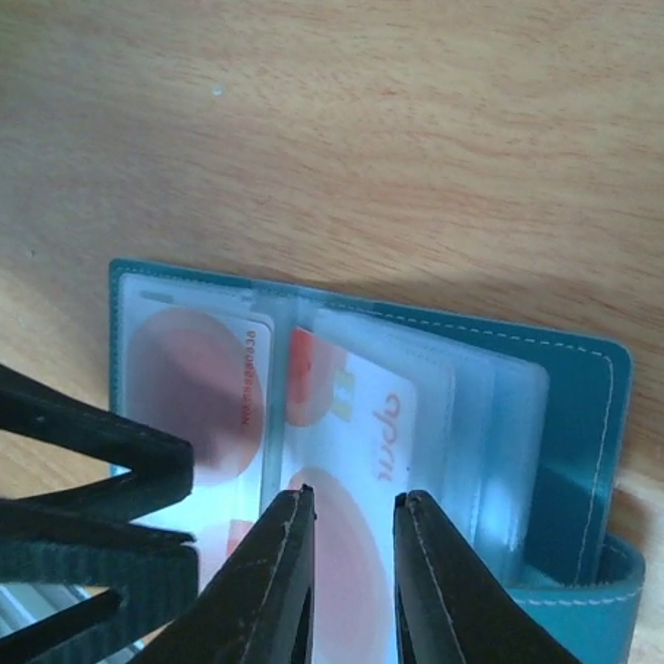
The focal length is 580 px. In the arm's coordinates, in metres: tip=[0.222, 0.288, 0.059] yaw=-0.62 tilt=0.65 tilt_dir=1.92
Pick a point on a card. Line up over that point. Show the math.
Card: pixel (348, 407)
Going straight down, the gripper lands at: (420, 472)
Offset right in the image ≈ -0.021 m
Offset up in the image ≈ 0.009 m
Image right, in the arm's axes = (cos(yaw), sin(yaw)) = (cos(-0.62), sin(-0.62)) = (0.814, -0.581)
Image up, in the arm's axes = (-sin(yaw), cos(yaw)) = (0.581, 0.814)
Move = offset right · image right + offset up · image up = -0.021 · (0.814, -0.581) + 0.009 · (0.581, 0.814) = (-0.012, 0.020) m
New position = tip + move = (0.222, 0.288) + (-0.012, 0.020) = (0.210, 0.308) m
Distance to move = √((-0.012)² + 0.020²) = 0.023 m
Lined up to begin with (within 0.02 m)? 0.023 ≥ 0.02, so no
